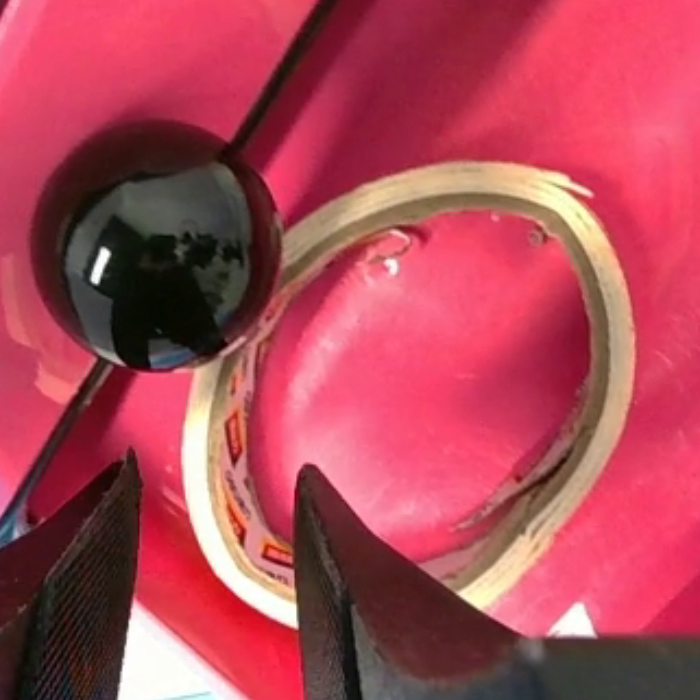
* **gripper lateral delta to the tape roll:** 6 mm right
